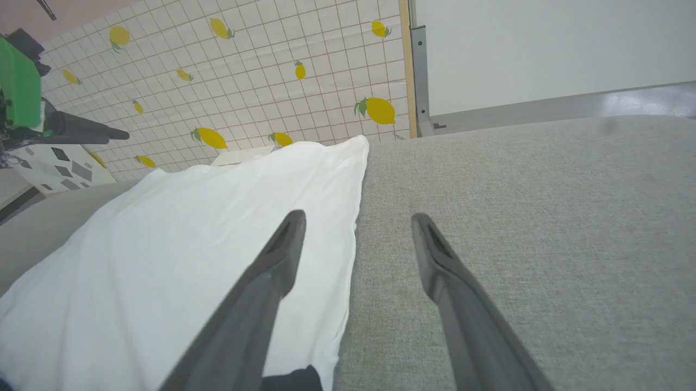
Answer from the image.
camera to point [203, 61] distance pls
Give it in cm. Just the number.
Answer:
75.8
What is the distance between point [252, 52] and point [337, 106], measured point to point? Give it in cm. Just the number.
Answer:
27.3
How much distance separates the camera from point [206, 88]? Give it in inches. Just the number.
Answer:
32.0
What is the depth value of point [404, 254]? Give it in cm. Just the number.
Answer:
18.4
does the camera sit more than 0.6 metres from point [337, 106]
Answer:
yes
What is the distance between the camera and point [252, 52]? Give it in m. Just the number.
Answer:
0.727
